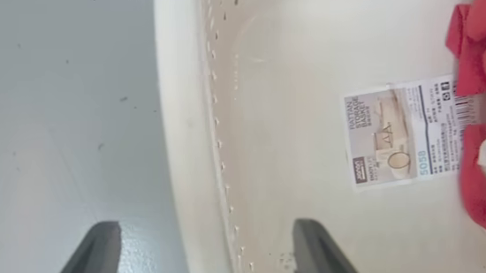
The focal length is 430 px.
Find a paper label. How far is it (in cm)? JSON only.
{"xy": [406, 117], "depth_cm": 24.6}
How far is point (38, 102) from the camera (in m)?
0.244
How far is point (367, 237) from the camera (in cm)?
25.2
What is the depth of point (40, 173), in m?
0.247
